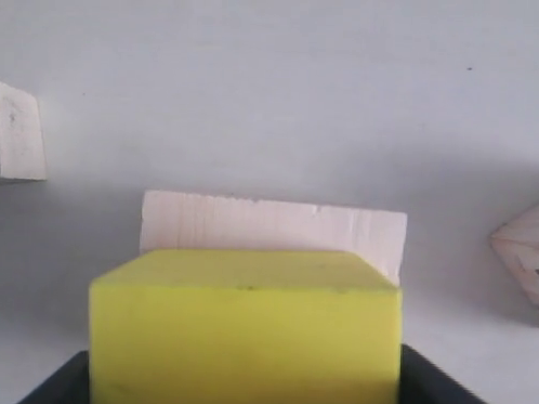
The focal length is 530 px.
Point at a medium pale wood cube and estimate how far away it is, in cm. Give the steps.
Pixel: (180, 221)
Edge pixels: (143, 214), (402, 249)
Size in pixels = sqrt((402 - 143)**2 + (249 - 214)**2) = 261 px
Physical size ~ 7.8 cm
Distance = focal length * physical size / size in pixels = 530 * 7.8 / 261 = 15.8 cm
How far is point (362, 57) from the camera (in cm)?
23.0
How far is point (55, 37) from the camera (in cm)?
24.3
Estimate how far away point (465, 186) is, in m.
0.23
